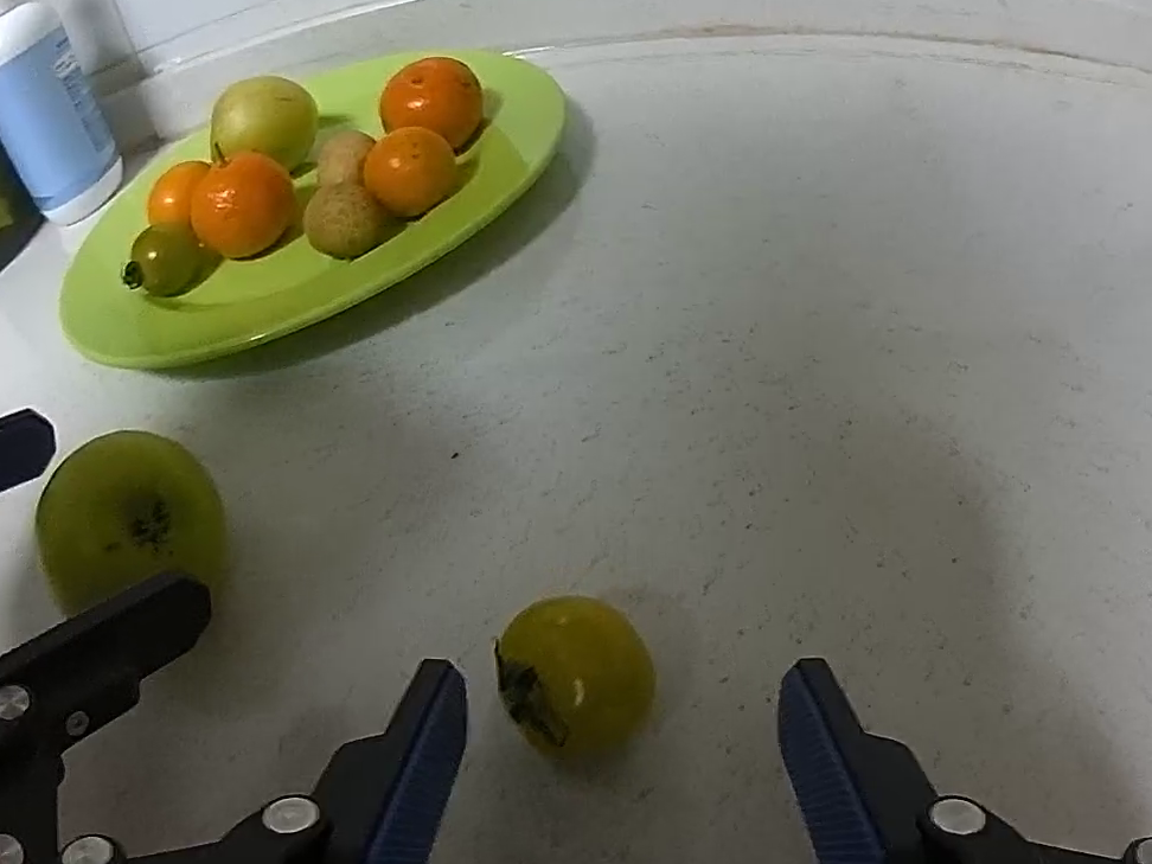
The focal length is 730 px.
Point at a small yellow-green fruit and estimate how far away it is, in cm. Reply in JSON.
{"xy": [580, 673], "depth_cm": 11.6}
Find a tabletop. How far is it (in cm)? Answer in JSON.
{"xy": [968, 375], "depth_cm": 18.2}
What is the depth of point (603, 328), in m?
0.20
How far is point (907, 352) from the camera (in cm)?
18.8
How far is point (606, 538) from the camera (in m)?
0.16
